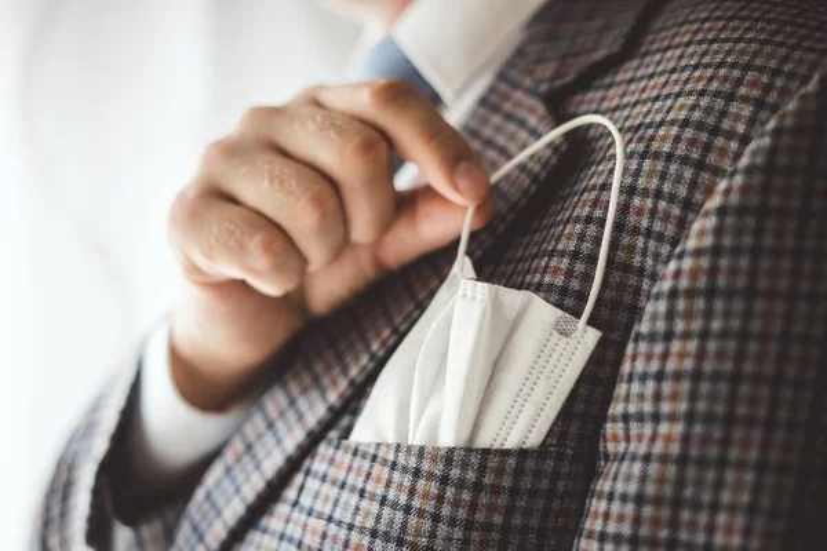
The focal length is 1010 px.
As for the shirt cuff and the surgical face mask, the farther away is the shirt cuff.
The distance separating the mask elastic ear loop seen at <609, 214> and the blue tie seen at <392, 68> is roughly 6 inches.
